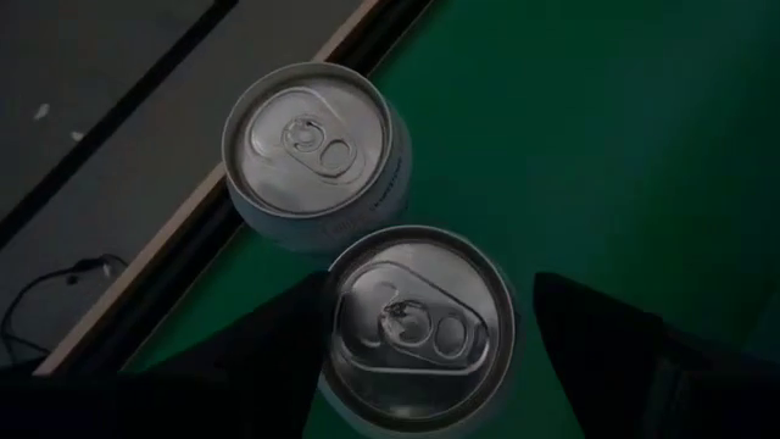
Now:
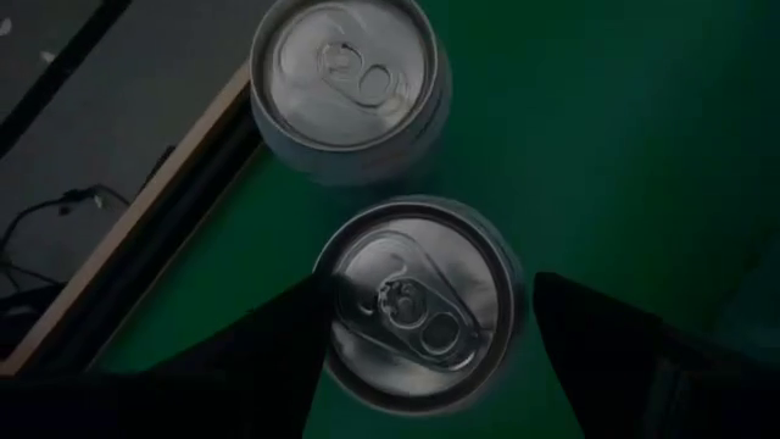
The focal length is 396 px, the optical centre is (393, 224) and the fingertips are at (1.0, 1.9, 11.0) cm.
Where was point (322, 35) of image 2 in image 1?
[289, 116]
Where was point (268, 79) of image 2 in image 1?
[240, 158]
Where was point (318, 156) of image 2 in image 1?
[286, 224]
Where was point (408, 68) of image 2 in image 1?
[367, 140]
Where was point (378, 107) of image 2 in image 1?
[338, 177]
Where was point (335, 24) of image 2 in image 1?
[301, 105]
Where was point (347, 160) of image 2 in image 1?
[313, 226]
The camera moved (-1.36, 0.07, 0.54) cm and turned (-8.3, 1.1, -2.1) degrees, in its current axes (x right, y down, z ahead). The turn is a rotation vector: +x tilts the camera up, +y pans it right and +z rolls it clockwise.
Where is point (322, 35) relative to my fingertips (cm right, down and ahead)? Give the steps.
In image 1: (289, 116)
Lens distortion: small
Corrected for the turn = (289, 116) rotated by (8.3, -1.1, 2.1) degrees = (280, 46)
Disparity in x = 280 - 322 = -42 px
Pixels from centre = 280 - 393 = -113 px
Depth = (focal length * move right - pixels from centre * move ahead) / disparity = (396 * (-1.36) - (-113) * 0.54) / (-42) = (-538.56 - (-61.02)) / (-42) = -477.54 / (-42) = 11.4 cm
Right of the camera = (x - centre x) * depth / focal length = (322 - 393) * 11.4 / 396 = -2.0 cm
Down from the camera = (y - centre y) * depth / focal length = (35 - 224) * 11.4 / 396 = -5.4 cm
From the fingertips = (right, down, depth) - fingertips = (-2.0, -5.4, 11.4) - (1.0, 1.9, 11.0) = (-3.0, -7.3, 0.4) cm
If I closed now, would that point be between the fingertips? no
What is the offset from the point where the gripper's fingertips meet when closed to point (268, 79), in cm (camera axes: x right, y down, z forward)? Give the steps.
In image 1: (240, 158)
Lens distortion: small
Corrected for the turn = (240, 158) rotated by (8.3, -1.1, 2.1) degrees = (229, 90)
Disparity in x = 229 - 268 = -39 px
Pixels from centre = 229 - 393 = -164 px
Depth = (focal length * move right - pixels from centre * move ahead) / disparity = (396 * (-1.36) - (-164) * 0.54) / (-39) = (-538.56 - (-88.56)) / (-39) = -450 / (-39) = 11.5 cm
Right of the camera = (x - centre x) * depth / focal length = (268 - 393) * 11.5 / 396 = -3.6 cm
Down from the camera = (y - centre y) * depth / focal length = (79 - 224) * 11.5 / 396 = -4.2 cm
From the fingertips = (right, down, depth) - fingertips = (-3.6, -4.2, 11.5) - (1.0, 1.9, 11.0) = (-4.6, -6.1, 0.5) cm
If I closed now, would that point be between the fingertips? no
